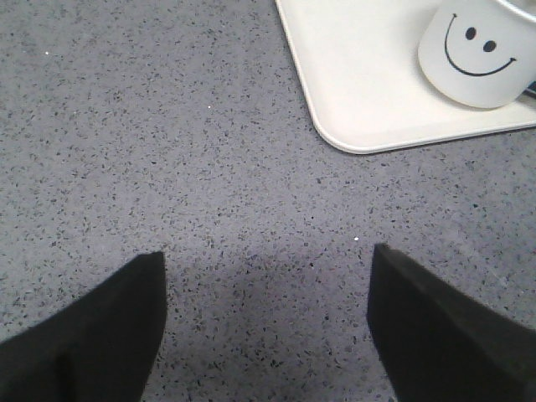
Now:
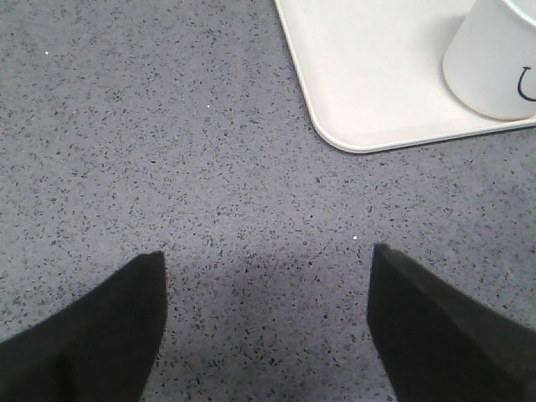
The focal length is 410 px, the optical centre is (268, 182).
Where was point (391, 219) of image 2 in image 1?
[392, 220]
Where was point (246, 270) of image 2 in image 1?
[247, 272]
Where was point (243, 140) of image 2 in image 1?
[243, 140]
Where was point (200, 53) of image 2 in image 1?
[201, 53]
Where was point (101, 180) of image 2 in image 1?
[102, 181]
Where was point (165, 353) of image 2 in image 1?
[166, 355]
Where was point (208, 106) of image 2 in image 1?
[209, 107]
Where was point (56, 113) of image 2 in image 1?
[56, 114]
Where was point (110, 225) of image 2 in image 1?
[110, 226]
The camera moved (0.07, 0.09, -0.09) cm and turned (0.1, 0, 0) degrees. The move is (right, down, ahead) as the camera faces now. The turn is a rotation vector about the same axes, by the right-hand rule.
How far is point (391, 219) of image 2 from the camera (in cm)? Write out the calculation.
Same point in image 1: (392, 220)
Lens distortion: small
With the camera's turn undone = (392, 220) rotated by (-0.1, 0, 0) degrees = (392, 221)
Disparity in y = 221 - 219 = 2 px, too small to triangulate
Depth: about 27.7 cm
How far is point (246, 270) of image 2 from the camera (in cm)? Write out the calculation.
Same point in image 1: (247, 272)
Lens distortion: small
With the camera's turn undone = (247, 272) rotated by (-0.1, 0, 0) degrees = (247, 273)
Disparity in y = 273 - 270 = 3 px, too small to triangulate
Depth: about 25.4 cm
